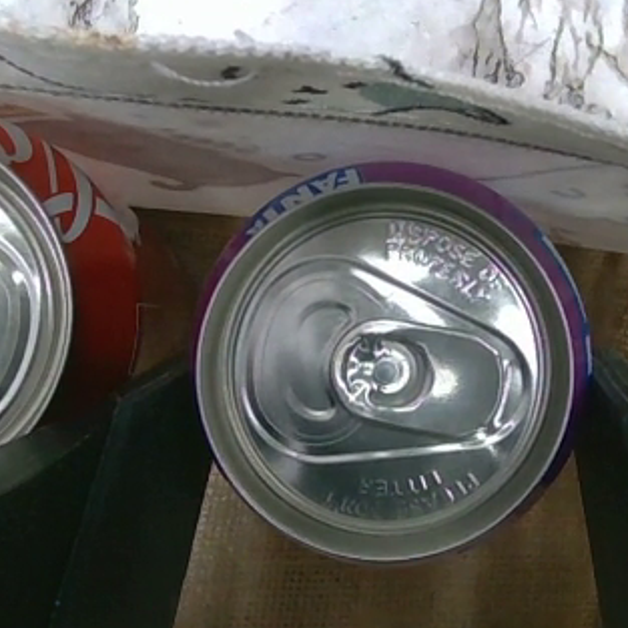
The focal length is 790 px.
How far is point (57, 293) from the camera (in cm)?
10.7
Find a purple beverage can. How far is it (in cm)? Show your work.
Position in the image: (392, 348)
Endpoints: (357, 561), (425, 167)
Span in pixels = √((425 - 357)² + (561 - 167)²) = 400 px
Actual span ≈ 5.9 cm
Distance = focal length × actual span / span in pixels = 790 × 5.9 / 400 = 11.7 cm
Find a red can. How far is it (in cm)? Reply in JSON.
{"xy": [97, 227], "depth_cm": 11.9}
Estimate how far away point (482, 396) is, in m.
0.117
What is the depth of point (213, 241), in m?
0.219
